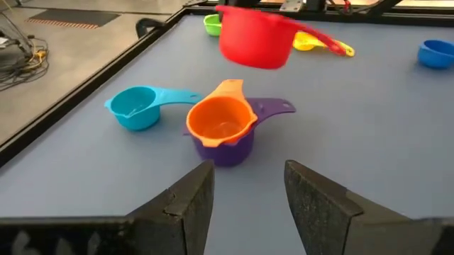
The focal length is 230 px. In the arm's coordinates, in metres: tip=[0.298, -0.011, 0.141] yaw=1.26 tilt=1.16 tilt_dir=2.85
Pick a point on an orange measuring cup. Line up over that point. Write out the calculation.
Orange measuring cup: pixel (221, 119)
Going straight down, the gripper lands: below the image
Error right in the image ≈ -0.027 m
Error up in the image ≈ 0.171 m
Image right, in the arm's axes = (cos(yaw), sin(yaw)) = (cos(1.26), sin(1.26)) = (0.306, 0.952)
Image up, in the arm's axes = (-sin(yaw), cos(yaw)) = (-0.952, 0.306)
Move = error right · image right + error up · image up = -0.027 · (0.306, 0.952) + 0.171 · (-0.952, 0.306) = (-0.171, 0.027) m
New position = tip + move = (0.298, -0.011) + (-0.171, 0.027) = (0.127, 0.016) m
Length of the move = √((-0.171)² + 0.027²) = 0.173 m
Lined up to begin with (within 0.02 m)? 0.173 ≥ 0.02, so no
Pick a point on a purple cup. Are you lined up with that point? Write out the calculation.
Purple cup: pixel (229, 154)
Going straight down, the gripper lands: below the image
Error right in the image ≈ -0.016 m
Error up in the image ≈ 0.111 m
Image right, in the arm's axes = (cos(yaw), sin(yaw)) = (cos(1.26), sin(1.26)) = (0.306, 0.952)
Image up, in the arm's axes = (-sin(yaw), cos(yaw)) = (-0.952, 0.306)
Move = error right · image right + error up · image up = -0.016 · (0.306, 0.952) + 0.111 · (-0.952, 0.306) = (-0.111, 0.019) m
New position = tip + move = (0.298, -0.011) + (-0.111, 0.019) = (0.187, 0.008) m
Length of the move = √((-0.111)² + 0.019²) = 0.113 m
Lined up (within 0.02 m)? 0.113 ≥ 0.02, so no
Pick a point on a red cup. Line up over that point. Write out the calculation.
Red cup: pixel (257, 32)
Going straight down, the gripper lands: below the image
Error right in the image ≈ 0.017 m
Error up in the image ≈ 0.149 m
Image right, in the arm's axes = (cos(yaw), sin(yaw)) = (cos(1.26), sin(1.26)) = (0.306, 0.952)
Image up, in the arm's axes = (-sin(yaw), cos(yaw)) = (-0.952, 0.306)
Move = error right · image right + error up · image up = 0.017 · (0.306, 0.952) + 0.149 · (-0.952, 0.306) = (-0.137, 0.062) m
New position = tip + move = (0.298, -0.011) + (-0.137, 0.062) = (0.161, 0.051) m
Length of the move = √((-0.137)² + 0.062²) = 0.150 m
Lined up to begin with (within 0.02 m)? 0.150 ≥ 0.02, so no
